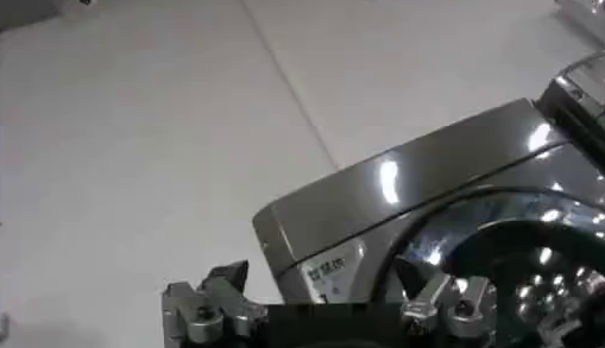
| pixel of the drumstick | not found |
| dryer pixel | 426,179 |
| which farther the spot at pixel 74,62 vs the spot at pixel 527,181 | spot at pixel 74,62 |
